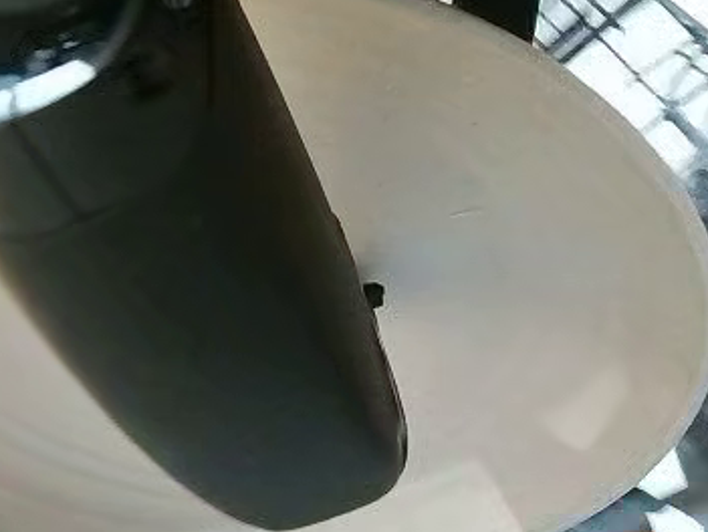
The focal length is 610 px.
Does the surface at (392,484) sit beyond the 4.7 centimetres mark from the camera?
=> yes
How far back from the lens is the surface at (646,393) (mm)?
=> 160 millimetres or so.
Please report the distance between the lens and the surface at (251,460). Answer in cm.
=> Estimated at 7.6 centimetres.
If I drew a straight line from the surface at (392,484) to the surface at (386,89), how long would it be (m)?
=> Roughly 0.064 metres.
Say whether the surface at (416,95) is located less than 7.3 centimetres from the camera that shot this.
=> no
